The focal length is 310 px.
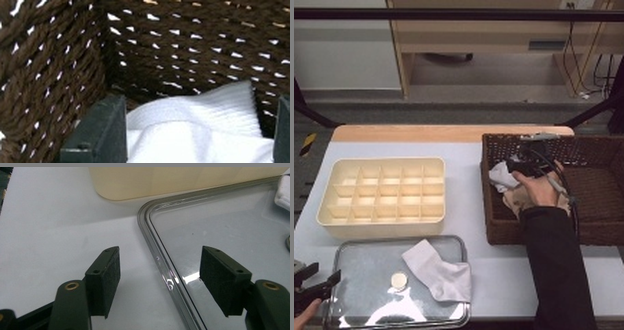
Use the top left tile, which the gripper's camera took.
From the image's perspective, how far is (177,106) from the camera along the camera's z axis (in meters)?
0.183

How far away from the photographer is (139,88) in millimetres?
228

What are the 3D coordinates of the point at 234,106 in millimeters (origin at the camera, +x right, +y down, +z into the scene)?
(54, 15, 181)

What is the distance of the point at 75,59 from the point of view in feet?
0.553

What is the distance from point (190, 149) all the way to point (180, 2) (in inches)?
2.92

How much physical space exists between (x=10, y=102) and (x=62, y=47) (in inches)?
1.54

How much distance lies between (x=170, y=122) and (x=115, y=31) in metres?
0.066

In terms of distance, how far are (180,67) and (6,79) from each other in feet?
0.343

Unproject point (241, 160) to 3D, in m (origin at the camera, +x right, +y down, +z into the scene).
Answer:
(0.050, 0.041, 0.155)

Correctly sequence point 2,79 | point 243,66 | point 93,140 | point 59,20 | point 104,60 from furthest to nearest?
point 104,60
point 243,66
point 59,20
point 2,79
point 93,140

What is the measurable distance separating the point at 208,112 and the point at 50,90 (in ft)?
0.289

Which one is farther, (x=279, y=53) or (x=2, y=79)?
(x=279, y=53)

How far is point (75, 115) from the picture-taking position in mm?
185

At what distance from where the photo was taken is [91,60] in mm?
184

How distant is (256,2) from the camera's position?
0.136 metres

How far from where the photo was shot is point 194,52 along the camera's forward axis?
18.1 centimetres

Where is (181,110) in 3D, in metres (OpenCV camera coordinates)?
(0.022, 0.017, 0.181)

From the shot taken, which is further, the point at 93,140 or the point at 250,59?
the point at 250,59

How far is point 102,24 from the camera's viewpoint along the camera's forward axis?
0.187 m

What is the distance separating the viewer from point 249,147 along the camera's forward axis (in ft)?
0.523

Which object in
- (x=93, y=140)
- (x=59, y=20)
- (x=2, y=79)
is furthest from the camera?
(x=59, y=20)

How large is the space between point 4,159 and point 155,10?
3.94 inches

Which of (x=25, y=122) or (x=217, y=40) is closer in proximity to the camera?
(x=25, y=122)
